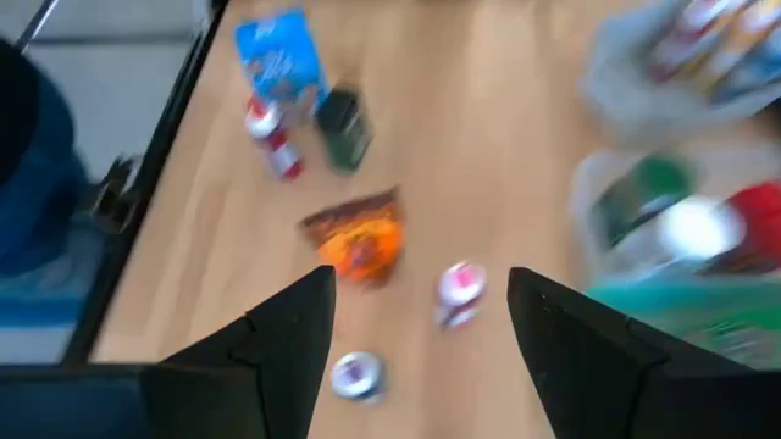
If the image were displayed upside down on a monitor, which of the small dark bottle at column 343, row 123 or the orange packet at column 354, row 231 would a viewer see further up the screen?
=> The orange packet
If a wipe transition reveals the image starting from the left edge, is the gripper revealed after or before the small dark bottle at column 343, row 123?
=> After
